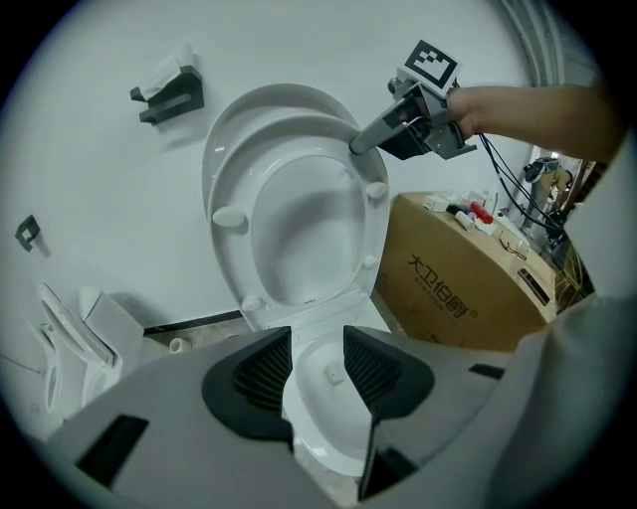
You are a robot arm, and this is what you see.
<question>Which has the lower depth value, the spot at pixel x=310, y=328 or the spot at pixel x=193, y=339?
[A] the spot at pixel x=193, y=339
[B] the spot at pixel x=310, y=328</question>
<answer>[B] the spot at pixel x=310, y=328</answer>
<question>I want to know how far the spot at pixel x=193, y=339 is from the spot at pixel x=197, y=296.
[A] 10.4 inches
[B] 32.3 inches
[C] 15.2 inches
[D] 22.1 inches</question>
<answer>[C] 15.2 inches</answer>
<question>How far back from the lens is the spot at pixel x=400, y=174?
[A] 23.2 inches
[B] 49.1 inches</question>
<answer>[A] 23.2 inches</answer>
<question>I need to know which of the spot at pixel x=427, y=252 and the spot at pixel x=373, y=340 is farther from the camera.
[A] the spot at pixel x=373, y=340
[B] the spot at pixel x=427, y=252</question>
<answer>[B] the spot at pixel x=427, y=252</answer>
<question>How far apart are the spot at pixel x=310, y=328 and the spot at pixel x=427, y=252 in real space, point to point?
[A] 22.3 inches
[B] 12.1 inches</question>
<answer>[A] 22.3 inches</answer>
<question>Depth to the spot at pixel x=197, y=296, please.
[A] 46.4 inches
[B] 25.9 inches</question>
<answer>[B] 25.9 inches</answer>
